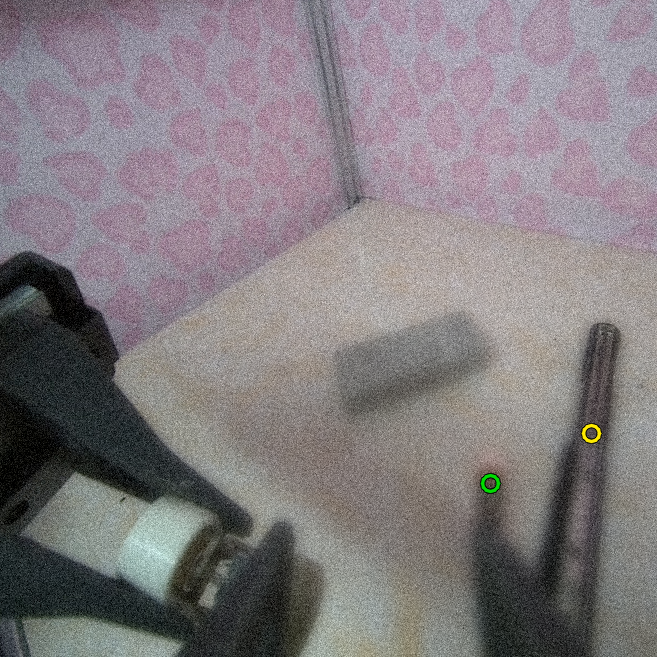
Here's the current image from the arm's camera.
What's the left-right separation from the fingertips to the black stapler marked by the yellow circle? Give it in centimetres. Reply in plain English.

Should be 17.5 cm to the right.

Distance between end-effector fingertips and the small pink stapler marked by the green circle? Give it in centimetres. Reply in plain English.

17.7 cm, roughly.

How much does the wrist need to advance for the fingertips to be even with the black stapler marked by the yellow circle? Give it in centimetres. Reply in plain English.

The black stapler marked by the yellow circle is 16.8 cm ahead.

